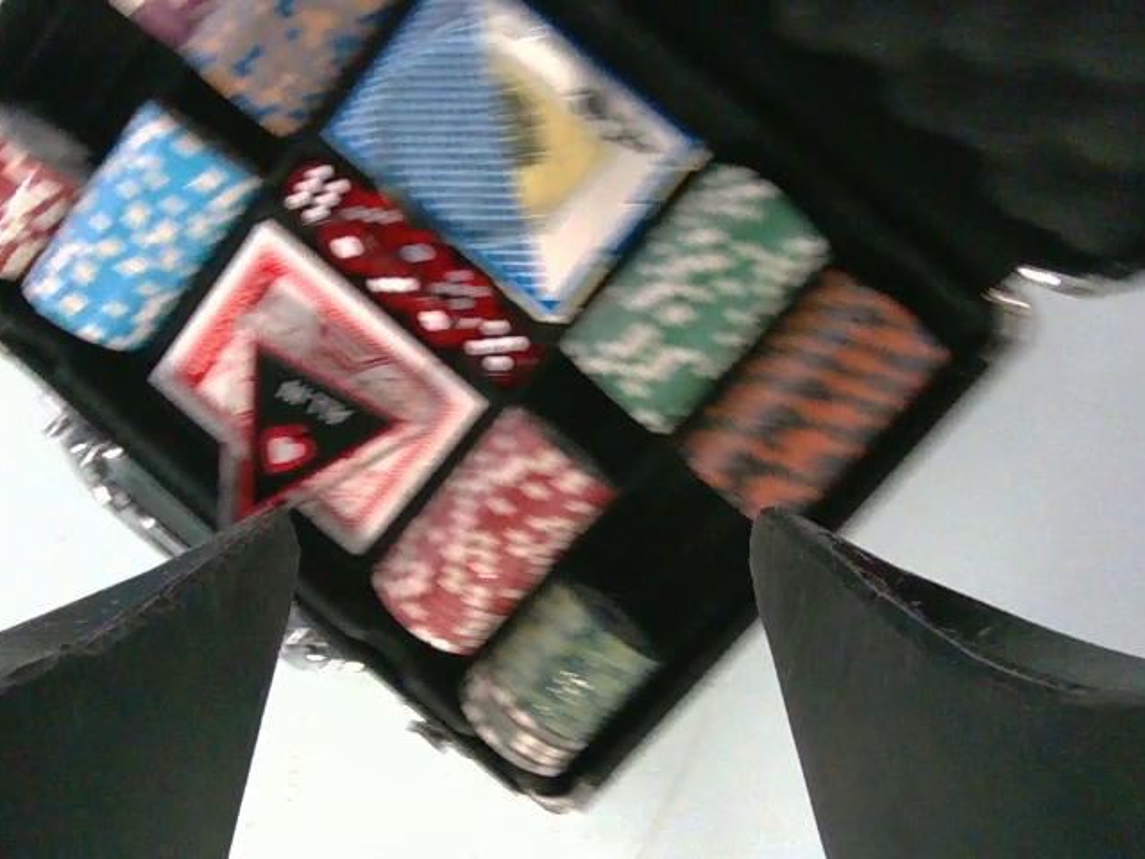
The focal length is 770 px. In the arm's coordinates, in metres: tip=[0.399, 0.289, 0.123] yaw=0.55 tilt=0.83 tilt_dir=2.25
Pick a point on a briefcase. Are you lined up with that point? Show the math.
Briefcase: pixel (514, 281)
Where the gripper would land if lowered straight down: (556, 479)
Error right in the image ≈ -0.014 m
Error up in the image ≈ 0.057 m
Image right, in the arm's axes = (cos(yaw), sin(yaw)) = (cos(0.55), sin(0.55)) = (0.853, 0.523)
Image up, in the arm's axes = (-sin(yaw), cos(yaw)) = (-0.523, 0.853)
Move = error right * image right + error up * image up = -0.014 * (0.853, 0.523) + 0.057 * (-0.523, 0.853) = (-0.042, 0.041) m
New position = tip + move = (0.399, 0.289) + (-0.042, 0.041) = (0.357, 0.330) m
Distance to move = sqrt((-0.042)^2 + 0.041^2) = 0.059 m
Lined up (within 0.02 m)? 0.059 >= 0.02, so no
